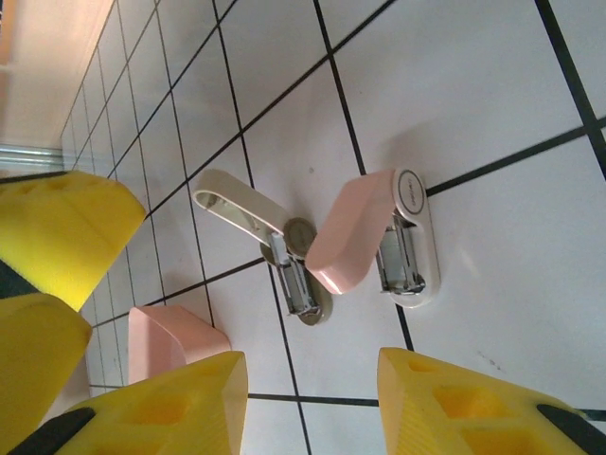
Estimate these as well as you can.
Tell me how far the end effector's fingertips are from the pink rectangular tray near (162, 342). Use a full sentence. The distance from the fingertips to the pink rectangular tray near (162, 342) is 32.8 cm.
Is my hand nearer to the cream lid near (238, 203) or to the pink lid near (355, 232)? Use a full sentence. The jaws are nearer to one of the cream lid near (238, 203) and the pink lid near (355, 232), namely the pink lid.
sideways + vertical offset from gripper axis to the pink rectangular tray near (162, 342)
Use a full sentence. To center the pink rectangular tray near (162, 342) on the tool axis, the gripper moves 14.5 cm left and 19.6 cm down.
